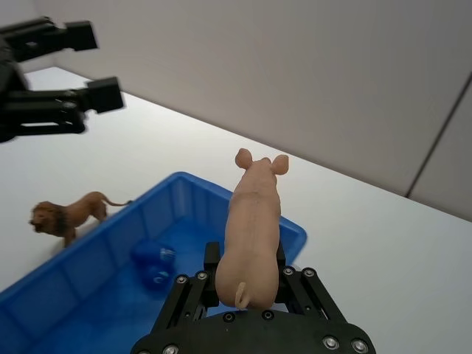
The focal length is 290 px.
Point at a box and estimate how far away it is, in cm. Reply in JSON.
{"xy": [89, 258], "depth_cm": 28.5}
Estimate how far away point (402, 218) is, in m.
0.422
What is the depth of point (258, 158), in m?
0.524
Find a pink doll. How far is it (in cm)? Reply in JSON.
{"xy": [252, 222], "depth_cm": 14.8}
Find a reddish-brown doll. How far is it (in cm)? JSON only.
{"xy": [67, 215], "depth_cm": 32.6}
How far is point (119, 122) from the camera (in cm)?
61.1
